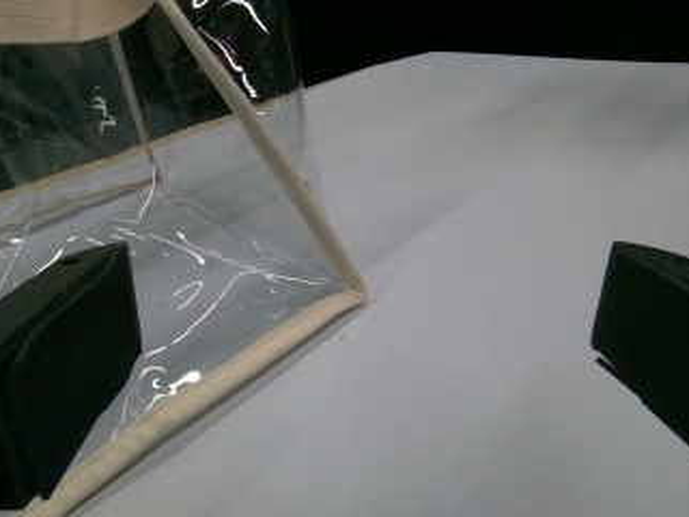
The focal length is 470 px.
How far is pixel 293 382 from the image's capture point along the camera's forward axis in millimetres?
187

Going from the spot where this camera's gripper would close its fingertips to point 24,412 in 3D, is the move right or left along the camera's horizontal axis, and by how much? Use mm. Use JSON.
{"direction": "left", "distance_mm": 49}

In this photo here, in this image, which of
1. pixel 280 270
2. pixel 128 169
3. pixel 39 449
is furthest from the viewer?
pixel 128 169

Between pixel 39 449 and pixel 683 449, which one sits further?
pixel 683 449

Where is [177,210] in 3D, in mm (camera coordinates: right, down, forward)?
(-119, -35, 331)

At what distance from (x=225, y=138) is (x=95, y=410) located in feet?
1.36

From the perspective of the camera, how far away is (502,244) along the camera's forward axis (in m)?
0.26

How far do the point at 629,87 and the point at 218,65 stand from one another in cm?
46.5

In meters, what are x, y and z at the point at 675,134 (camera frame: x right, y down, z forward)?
(0.259, -0.097, 0.370)

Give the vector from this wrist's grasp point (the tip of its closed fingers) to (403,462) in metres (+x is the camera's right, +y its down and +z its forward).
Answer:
(0.012, 0.065, 0.042)

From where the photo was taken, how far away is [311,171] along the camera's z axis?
36.2cm

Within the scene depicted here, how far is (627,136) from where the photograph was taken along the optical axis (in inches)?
14.78

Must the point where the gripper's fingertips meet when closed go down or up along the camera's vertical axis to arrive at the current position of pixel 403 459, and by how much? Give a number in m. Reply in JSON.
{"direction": "down", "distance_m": 0.064}

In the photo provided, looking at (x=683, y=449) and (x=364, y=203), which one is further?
(x=364, y=203)

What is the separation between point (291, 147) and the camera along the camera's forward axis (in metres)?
0.41

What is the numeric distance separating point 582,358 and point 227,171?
298 millimetres

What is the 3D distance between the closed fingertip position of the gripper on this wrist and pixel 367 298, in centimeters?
11.9

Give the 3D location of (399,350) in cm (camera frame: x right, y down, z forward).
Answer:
(2.3, 3.8, 19.8)

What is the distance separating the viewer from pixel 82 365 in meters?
0.07

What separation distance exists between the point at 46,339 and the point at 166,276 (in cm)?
20.6

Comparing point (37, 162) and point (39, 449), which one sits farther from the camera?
point (37, 162)

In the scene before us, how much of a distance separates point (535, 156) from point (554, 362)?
217mm

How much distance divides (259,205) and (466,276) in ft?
0.51

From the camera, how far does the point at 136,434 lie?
16.3 cm

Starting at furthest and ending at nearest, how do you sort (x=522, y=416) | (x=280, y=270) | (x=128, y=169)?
(x=128, y=169) → (x=280, y=270) → (x=522, y=416)

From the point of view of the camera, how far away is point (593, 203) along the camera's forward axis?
288mm

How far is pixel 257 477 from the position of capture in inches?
6.03
